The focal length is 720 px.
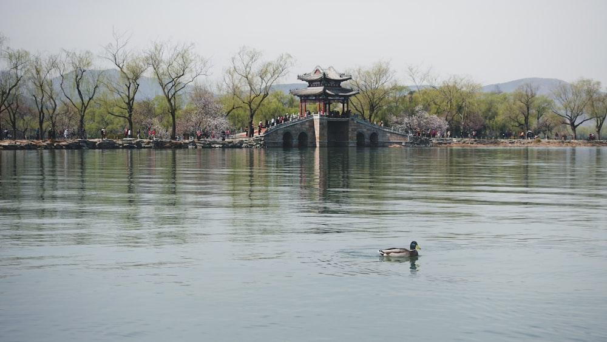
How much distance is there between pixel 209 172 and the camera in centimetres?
3881

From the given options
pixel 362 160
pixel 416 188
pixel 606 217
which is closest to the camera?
pixel 606 217

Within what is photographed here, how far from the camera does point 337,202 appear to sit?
76.7ft

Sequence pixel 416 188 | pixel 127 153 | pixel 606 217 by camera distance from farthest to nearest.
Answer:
1. pixel 127 153
2. pixel 416 188
3. pixel 606 217

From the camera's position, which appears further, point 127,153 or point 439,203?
point 127,153

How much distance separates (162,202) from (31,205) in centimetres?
404

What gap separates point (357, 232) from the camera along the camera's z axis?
16.8 metres

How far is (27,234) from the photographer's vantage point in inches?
654

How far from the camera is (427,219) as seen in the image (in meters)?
19.1

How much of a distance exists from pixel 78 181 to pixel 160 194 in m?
7.47

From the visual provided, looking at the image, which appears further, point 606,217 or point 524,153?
point 524,153

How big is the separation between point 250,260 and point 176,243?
2498mm

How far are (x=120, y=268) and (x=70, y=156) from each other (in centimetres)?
4753

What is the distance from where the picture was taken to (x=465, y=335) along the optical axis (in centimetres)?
930

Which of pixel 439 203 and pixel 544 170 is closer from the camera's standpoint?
pixel 439 203

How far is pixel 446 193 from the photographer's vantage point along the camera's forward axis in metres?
26.7

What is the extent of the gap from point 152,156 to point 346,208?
1615 inches

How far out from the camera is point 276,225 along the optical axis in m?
18.2

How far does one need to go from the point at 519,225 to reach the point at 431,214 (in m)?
2.73

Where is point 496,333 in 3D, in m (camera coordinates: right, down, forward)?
(2.52, 2.13, 9.35)

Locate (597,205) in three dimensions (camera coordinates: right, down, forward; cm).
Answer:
(934, 108, 2273)

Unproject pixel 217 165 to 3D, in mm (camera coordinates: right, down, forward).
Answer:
(-5527, -352, 46062)

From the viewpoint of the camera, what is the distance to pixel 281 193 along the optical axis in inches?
1045
